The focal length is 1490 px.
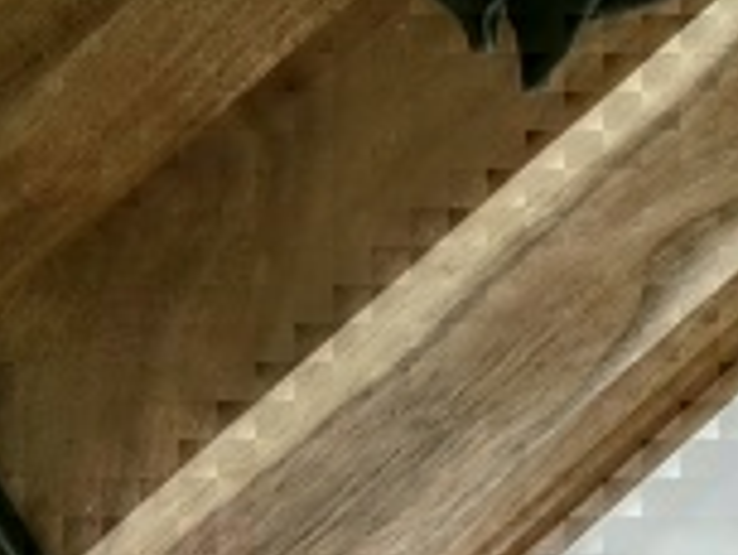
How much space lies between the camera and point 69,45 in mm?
454

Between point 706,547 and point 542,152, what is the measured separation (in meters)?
0.13

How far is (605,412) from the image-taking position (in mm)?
448

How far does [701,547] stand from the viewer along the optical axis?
0.45 m

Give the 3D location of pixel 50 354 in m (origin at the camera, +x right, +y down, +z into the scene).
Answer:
(-0.095, 0.023, 0.437)

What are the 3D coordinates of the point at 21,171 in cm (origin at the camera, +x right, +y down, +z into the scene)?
(-10.5, -3.2, 44.6)

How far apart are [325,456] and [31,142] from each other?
0.13 meters

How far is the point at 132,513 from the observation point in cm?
43.2

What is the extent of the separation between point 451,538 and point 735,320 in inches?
4.20

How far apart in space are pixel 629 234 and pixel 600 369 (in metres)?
0.04

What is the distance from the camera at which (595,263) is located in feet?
1.49

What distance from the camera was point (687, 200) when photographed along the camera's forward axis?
18.06 inches

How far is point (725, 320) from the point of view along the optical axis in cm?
45.6

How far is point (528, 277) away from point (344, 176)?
63mm

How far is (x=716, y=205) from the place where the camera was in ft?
1.51

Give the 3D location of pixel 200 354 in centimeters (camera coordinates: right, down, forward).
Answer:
(-5.0, 2.3, 44.1)

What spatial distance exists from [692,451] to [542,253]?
7.4cm

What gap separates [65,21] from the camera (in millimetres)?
455
